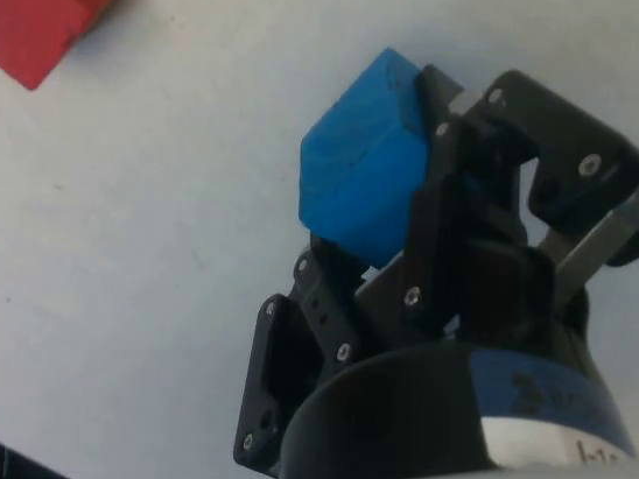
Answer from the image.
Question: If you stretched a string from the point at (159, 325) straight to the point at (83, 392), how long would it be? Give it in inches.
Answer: Around 4.2 inches.

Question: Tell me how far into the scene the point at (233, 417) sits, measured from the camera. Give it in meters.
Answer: Around 0.511 meters.

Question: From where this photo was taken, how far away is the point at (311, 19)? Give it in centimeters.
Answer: Around 30.3 centimeters.

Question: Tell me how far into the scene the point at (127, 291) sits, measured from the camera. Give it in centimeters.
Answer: Around 43.4 centimeters.

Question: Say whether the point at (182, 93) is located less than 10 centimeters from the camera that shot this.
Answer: Nope.

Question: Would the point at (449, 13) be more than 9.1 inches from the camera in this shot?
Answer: Yep.

